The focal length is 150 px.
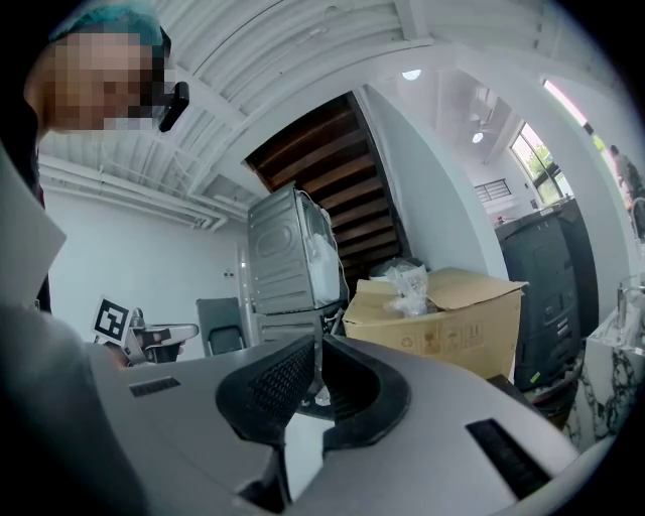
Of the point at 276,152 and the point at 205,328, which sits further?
the point at 205,328

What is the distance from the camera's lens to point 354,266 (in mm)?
2496

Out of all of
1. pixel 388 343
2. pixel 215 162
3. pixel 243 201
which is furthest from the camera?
pixel 243 201

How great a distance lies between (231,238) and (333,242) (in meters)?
2.140

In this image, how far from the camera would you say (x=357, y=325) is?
0.432 meters

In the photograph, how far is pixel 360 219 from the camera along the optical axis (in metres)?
1.941

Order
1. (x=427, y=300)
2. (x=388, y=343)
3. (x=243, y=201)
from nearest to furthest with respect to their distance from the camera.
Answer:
(x=388, y=343), (x=427, y=300), (x=243, y=201)

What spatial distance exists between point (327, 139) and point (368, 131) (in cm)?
42.5

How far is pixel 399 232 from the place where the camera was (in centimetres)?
201.2

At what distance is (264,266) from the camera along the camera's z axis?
973 millimetres

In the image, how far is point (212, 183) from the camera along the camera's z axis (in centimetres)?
163.0

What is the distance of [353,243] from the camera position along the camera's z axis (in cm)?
229.8

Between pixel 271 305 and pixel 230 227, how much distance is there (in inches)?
89.47

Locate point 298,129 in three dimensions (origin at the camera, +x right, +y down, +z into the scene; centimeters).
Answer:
(-24.3, -130.7, 127.7)

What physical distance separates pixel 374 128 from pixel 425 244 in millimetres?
1304

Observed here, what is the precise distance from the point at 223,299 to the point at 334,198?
80.12 inches

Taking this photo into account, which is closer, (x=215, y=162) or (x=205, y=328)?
(x=215, y=162)

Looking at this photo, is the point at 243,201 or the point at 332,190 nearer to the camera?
the point at 332,190

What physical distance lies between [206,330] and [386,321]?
6.963 feet

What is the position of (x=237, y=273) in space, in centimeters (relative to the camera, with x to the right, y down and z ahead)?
(-145.7, 28.0, 239.6)

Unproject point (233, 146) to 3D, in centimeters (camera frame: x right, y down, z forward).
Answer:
(-84.5, -104.8, 112.9)

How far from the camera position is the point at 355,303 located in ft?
2.159

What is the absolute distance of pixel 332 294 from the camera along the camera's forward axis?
0.894 m
